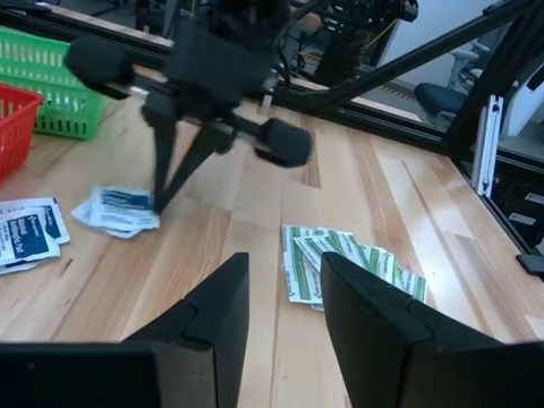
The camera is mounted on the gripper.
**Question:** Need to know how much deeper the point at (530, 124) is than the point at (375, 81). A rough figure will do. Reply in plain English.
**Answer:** Close to 319cm.

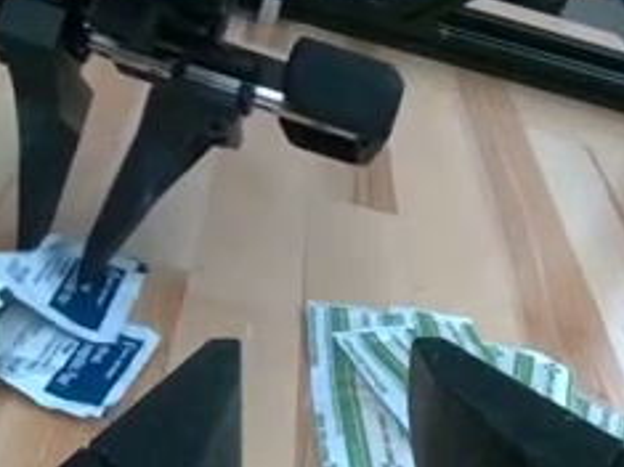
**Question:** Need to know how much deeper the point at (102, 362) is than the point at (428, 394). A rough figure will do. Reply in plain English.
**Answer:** Close to 17cm.

